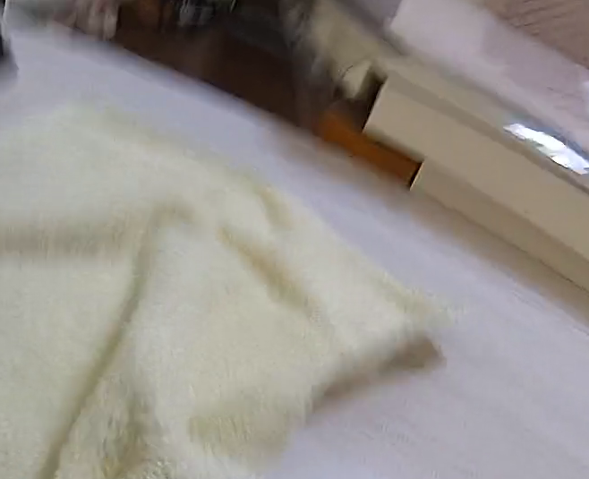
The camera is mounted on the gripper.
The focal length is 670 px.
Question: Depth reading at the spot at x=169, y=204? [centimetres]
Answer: 27.5 cm.

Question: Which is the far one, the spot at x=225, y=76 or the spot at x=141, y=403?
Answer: The spot at x=225, y=76.

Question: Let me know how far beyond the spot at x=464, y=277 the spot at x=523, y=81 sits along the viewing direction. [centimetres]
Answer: 12.5 cm.

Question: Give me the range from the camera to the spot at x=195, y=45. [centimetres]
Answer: 278.5 cm.

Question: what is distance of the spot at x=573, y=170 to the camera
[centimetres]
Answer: 43.7 cm.

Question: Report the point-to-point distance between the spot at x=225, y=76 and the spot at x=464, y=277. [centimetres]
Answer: 228.9 cm.

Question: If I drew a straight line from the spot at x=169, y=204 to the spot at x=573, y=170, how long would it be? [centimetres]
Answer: 29.8 cm.

